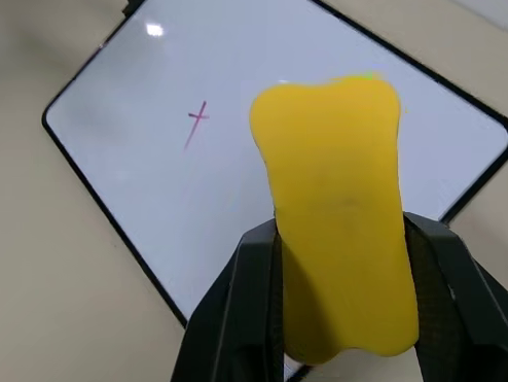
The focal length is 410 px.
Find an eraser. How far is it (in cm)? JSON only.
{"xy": [338, 216], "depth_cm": 8.7}
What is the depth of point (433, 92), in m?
0.21
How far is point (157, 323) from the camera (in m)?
0.23
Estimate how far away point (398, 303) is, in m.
0.08
